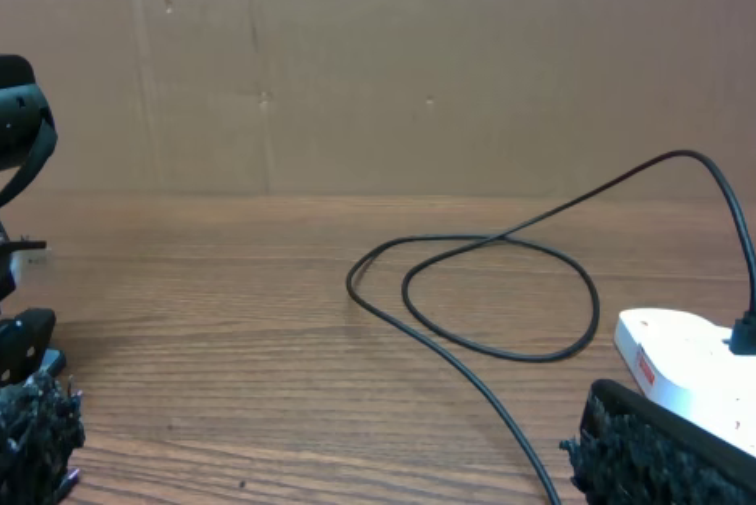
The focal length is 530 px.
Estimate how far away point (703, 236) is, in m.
0.498
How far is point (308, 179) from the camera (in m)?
0.634
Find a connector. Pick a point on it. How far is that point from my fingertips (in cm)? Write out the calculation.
Where the fingertips would meet: at (329, 404), depth ≈ 9.5 cm
Connector: at (751, 326), depth ≈ 29.5 cm
Ahead = object depth - fingertip depth = 29.5 - 9.5 = 20.0 cm
Right of the fingertips ≈ 24.0 cm
Down from the fingertips ≈ 3.0 cm
Straight-line distance = sqrt(ahead^2 + right^2 + down^2) = sqrt(20.0^2 + 24.0^2 + 3.0^2) = 31.4 cm
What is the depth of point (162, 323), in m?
0.423
